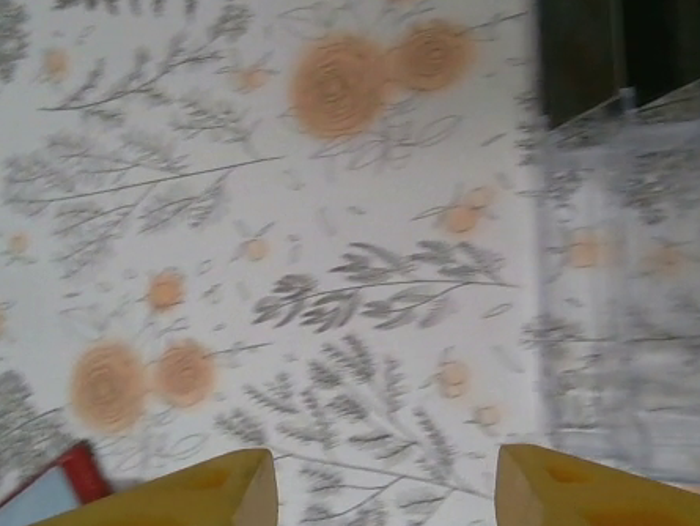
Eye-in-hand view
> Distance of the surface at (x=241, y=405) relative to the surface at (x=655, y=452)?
16.4 cm
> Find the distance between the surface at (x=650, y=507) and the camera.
7.0 cm
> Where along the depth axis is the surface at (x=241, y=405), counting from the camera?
26.8 cm
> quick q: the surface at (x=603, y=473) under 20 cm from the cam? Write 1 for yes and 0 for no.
1
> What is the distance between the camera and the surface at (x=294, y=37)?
26.8 cm
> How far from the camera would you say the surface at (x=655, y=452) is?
21.4 cm
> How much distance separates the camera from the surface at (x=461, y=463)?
23.6 cm
